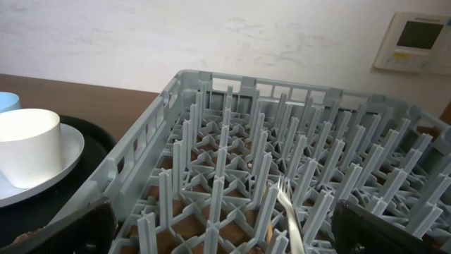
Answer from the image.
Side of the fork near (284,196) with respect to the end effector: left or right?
Right
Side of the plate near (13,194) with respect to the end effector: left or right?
Left
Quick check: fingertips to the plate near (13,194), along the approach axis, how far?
14.6 cm
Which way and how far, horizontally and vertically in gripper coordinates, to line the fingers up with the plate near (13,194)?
26.1 cm to the left and 12.2 cm down
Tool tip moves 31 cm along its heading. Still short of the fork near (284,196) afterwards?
Nope
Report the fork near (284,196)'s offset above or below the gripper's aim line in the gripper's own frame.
14.0 cm down
